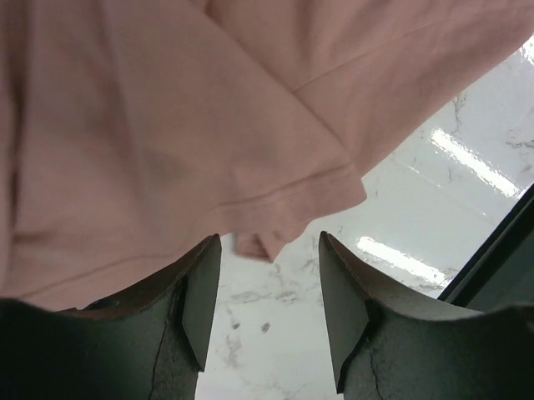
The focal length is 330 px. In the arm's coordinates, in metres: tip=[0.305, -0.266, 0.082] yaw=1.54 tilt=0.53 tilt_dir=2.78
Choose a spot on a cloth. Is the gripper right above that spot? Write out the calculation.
Cloth: at (165, 124)
Going straight down, the gripper lands at: (248, 187)
Error right in the picture ≈ -0.047 m
Error up in the picture ≈ 0.044 m
Picture right, in the arm's axes = (cos(yaw), sin(yaw)) = (cos(1.54), sin(1.54)) = (0.031, 1.000)
Picture up, in the arm's axes = (-sin(yaw), cos(yaw)) = (-1.000, 0.031)
Move = error right · picture right + error up · picture up = -0.047 · (0.031, 1.000) + 0.044 · (-1.000, 0.031) = (-0.045, -0.046) m
Goal = tip + move = (0.305, -0.266) + (-0.045, -0.046) = (0.260, -0.312) m
Length of the move = √((-0.045)² + (-0.046)²) = 0.064 m
Lined up (within 0.02 m)? 0.064 ≥ 0.02, so no
